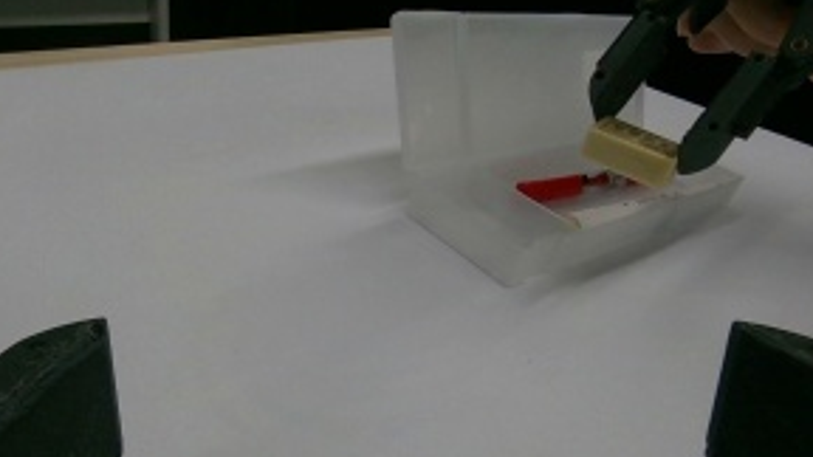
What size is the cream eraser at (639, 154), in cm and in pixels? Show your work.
Actual size: about 3.2 cm
Endpoints: (587, 133), (674, 168)
Size in pixels = sqrt((674 - 587)^2 + (168 - 133)^2) = 94 px
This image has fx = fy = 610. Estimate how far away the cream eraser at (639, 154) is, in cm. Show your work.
Depth = focal length * actual size / size in pixels = 610 * 3.2 / 94 = 20.8 cm
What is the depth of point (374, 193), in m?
0.321
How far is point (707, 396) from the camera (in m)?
0.221
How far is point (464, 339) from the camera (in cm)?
22.9
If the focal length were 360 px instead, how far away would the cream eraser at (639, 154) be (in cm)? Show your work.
Depth = focal length * actual size / size in pixels = 360 * 3.2 / 94 = 12.3 cm
